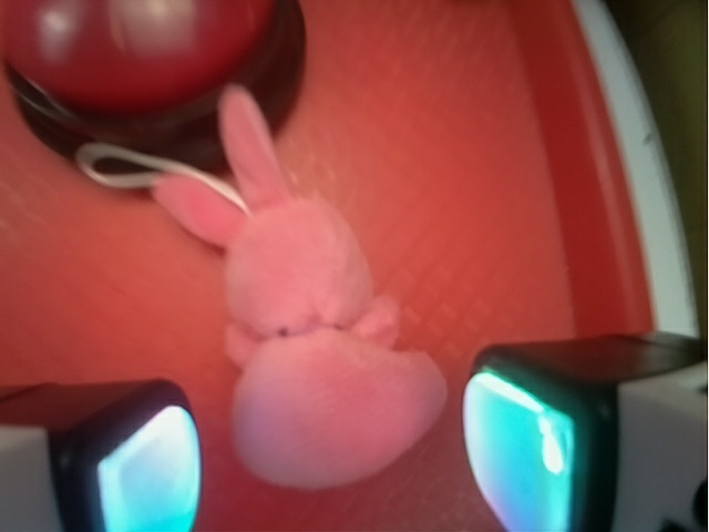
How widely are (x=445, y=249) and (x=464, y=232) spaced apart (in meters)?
0.010

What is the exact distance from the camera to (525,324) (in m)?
0.132

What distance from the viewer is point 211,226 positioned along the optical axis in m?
0.109

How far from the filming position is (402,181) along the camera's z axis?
13.0cm

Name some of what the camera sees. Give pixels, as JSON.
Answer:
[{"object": "bunny", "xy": [310, 344]}]

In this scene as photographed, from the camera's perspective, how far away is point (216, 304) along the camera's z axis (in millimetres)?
118

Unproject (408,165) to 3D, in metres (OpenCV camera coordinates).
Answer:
(0.026, -0.038, 0.130)

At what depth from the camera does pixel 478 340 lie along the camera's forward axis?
0.128 metres

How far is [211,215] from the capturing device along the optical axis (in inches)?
4.26

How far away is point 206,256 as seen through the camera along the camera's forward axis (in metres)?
0.119

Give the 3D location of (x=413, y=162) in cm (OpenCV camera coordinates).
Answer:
(2.8, -3.9, 13.1)

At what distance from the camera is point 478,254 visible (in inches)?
5.17
